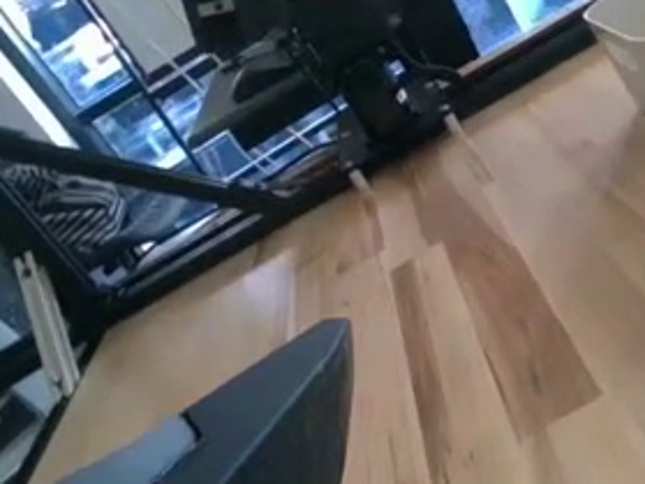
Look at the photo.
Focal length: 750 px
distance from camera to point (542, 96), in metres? 0.662
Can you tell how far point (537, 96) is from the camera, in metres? 0.666
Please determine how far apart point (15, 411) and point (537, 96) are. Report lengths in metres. 0.636
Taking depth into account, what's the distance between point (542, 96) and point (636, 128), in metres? 0.169
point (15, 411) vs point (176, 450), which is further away point (15, 411)
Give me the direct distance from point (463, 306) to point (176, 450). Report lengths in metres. 0.389
